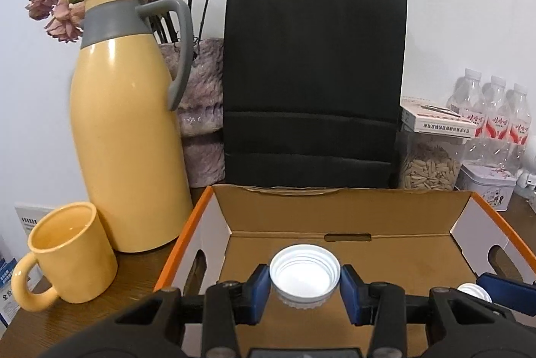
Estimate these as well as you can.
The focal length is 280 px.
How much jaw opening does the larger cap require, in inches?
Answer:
Roughly 1.5in.
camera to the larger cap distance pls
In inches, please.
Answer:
Roughly 6.0in.
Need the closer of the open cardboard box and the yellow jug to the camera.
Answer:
The yellow jug.
